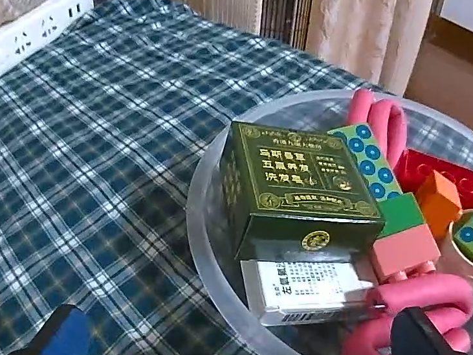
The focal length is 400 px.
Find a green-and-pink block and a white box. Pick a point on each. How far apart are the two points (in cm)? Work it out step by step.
Green-and-pink block: pixel (405, 240), depth ≈ 18.3 cm
White box: pixel (308, 292), depth ≈ 17.5 cm
Offset across the image ≈ 5.5 cm
Depth offset = 18.3 - 17.5 = 0.8 cm
Distance = √(offset across the image² + depth offset²) = √(5.5² + 0.8²) = 5.6 cm
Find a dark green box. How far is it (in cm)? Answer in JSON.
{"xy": [295, 188], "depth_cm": 17.2}
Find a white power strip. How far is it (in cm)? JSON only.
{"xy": [26, 36], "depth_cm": 37.0}
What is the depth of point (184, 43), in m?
0.393
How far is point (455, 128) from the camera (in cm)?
26.3
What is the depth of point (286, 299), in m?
0.169
